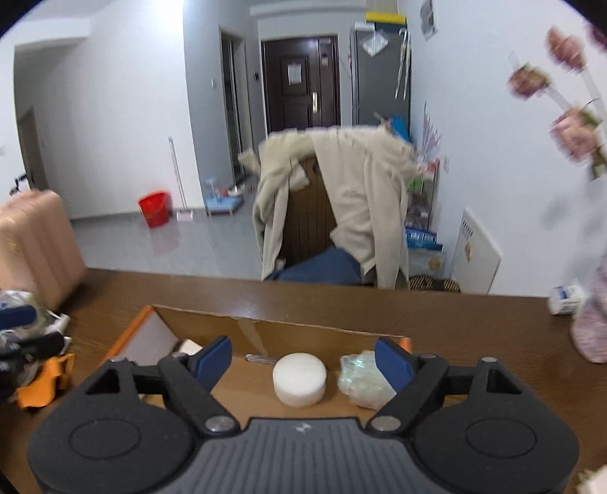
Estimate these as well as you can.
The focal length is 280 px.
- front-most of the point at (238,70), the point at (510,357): The point at (510,357)
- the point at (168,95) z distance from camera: 200.7 cm
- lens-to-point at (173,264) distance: 201.5 cm
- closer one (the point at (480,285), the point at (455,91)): The point at (480,285)
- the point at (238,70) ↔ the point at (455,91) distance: 311.0 cm
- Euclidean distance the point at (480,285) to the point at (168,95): 280.9 cm
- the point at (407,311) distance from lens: 41.8 cm
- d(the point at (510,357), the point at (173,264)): 215.9 cm
